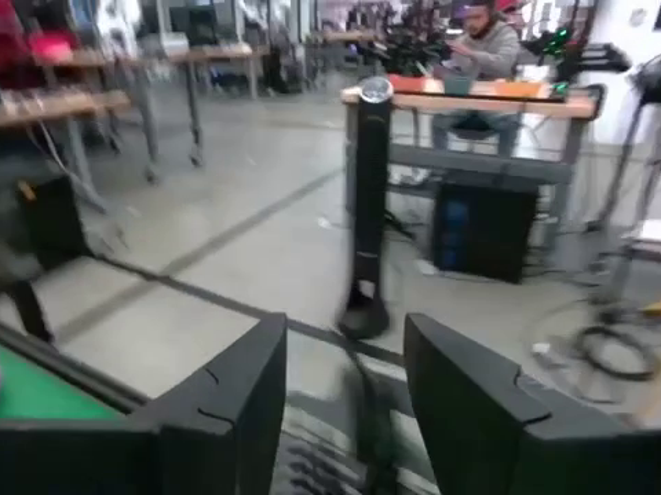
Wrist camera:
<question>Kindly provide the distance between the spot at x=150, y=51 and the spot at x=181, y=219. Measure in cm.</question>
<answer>The distance is about 135.4 centimeters.</answer>
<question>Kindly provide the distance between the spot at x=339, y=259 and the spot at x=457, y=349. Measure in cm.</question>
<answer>The distance is about 237.3 centimeters.</answer>
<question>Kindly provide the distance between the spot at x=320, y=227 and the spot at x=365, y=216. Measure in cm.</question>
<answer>The distance is about 117.9 centimeters.</answer>
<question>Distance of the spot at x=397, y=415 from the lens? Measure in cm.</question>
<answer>Its depth is about 21.3 centimeters.</answer>
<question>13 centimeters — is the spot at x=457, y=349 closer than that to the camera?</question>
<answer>Yes.</answer>
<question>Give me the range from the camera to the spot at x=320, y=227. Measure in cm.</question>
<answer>281.4 centimeters.</answer>
